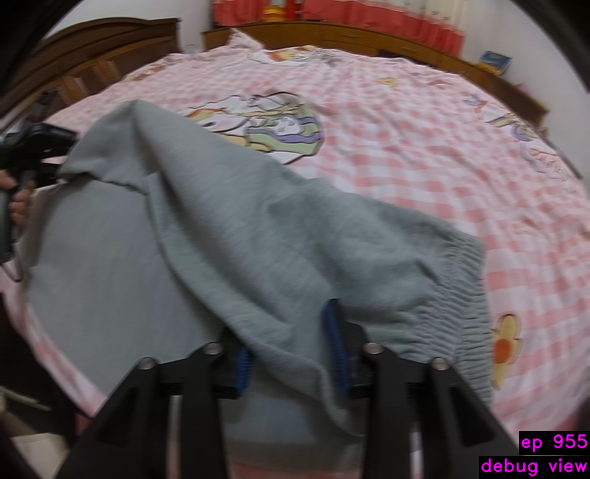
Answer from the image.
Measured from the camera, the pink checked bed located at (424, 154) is 22.7 cm away.
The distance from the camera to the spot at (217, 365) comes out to 7.0 cm.
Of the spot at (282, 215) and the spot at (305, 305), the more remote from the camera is the spot at (282, 215).
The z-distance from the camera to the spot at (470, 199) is 16.8 cm.
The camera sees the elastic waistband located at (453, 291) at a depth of 10.9 cm.
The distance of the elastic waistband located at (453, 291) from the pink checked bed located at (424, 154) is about 19.2 cm.
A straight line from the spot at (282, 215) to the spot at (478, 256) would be 13.6 cm long.
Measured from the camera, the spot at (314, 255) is 12.6 cm away.
